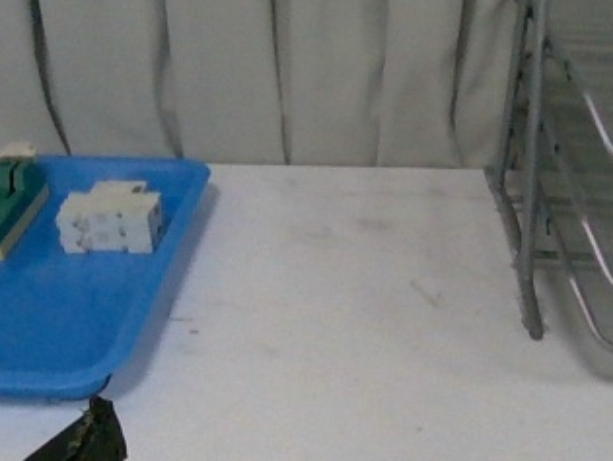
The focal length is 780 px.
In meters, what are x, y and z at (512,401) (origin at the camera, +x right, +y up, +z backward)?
(0.129, -0.107, -0.474)

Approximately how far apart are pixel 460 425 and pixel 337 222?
269 millimetres

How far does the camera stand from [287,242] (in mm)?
659

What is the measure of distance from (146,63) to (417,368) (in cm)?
38.4

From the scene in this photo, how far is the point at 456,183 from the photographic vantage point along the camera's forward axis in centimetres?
75.6

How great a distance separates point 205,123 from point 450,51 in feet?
0.783

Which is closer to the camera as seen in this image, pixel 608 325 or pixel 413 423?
pixel 413 423

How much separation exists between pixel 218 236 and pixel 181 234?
0.168ft

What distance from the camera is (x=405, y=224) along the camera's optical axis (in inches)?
26.84

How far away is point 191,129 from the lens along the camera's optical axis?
2.478ft

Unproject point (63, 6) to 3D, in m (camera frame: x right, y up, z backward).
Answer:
(-0.211, 0.195, -0.695)

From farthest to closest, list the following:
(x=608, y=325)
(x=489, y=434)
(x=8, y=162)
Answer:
(x=8, y=162) → (x=608, y=325) → (x=489, y=434)

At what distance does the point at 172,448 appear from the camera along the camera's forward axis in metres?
0.449

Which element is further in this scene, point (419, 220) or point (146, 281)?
point (419, 220)

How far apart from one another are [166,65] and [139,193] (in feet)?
0.472

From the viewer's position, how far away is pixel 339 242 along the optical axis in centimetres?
65.6

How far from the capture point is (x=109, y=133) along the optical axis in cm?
76.4

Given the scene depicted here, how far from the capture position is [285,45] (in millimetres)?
706

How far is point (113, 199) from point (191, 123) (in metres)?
0.144

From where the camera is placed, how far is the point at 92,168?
72.8cm

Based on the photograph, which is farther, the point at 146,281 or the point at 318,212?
the point at 318,212

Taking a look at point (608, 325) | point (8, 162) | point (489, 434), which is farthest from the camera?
point (8, 162)

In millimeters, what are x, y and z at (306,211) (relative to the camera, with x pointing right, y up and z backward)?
(1, 17, -709)
